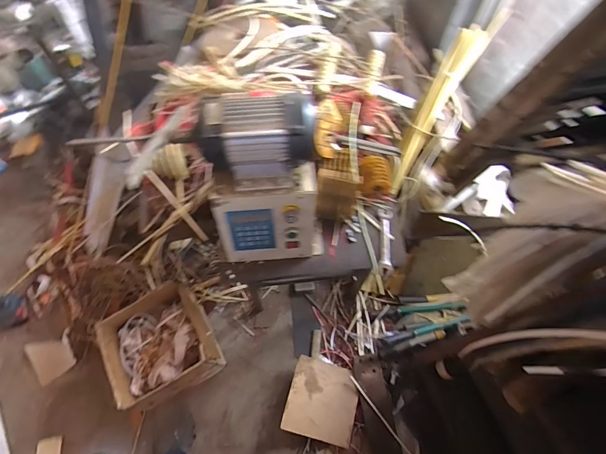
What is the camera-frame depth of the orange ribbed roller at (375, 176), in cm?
93.3
